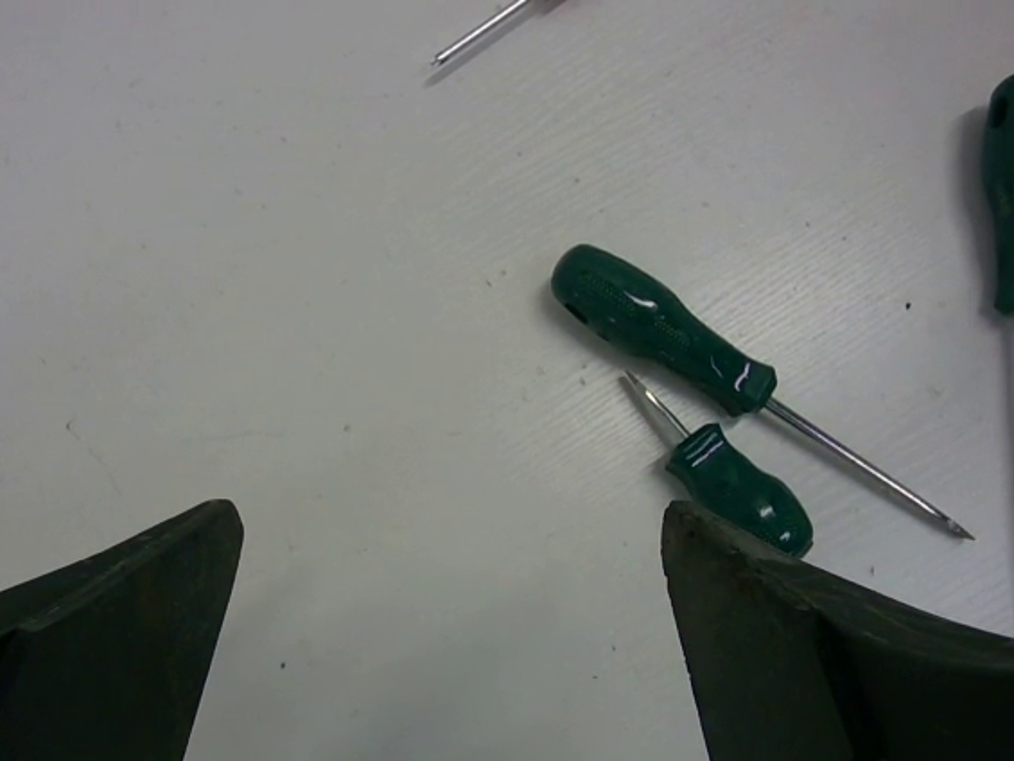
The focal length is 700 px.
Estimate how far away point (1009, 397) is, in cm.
28.0
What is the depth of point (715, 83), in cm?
30.3
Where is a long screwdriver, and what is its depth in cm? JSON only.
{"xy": [666, 331], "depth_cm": 26.7}
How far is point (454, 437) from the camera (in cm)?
29.2
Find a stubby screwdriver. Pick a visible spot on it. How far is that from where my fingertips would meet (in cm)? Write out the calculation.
Where the fingertips would meet: at (445, 517), depth ≈ 14.9 cm
Stubby screwdriver: at (738, 487), depth ≈ 25.9 cm
Ahead = object depth - fingertip depth = 25.9 - 14.9 = 11.0 cm
Right of the fingertips ≈ 10.4 cm
Down from the fingertips ≈ 0.1 cm
Straight-line distance = √(ahead² + right² + down²) = √(11.0² + 10.4² + 0.1²) = 15.1 cm
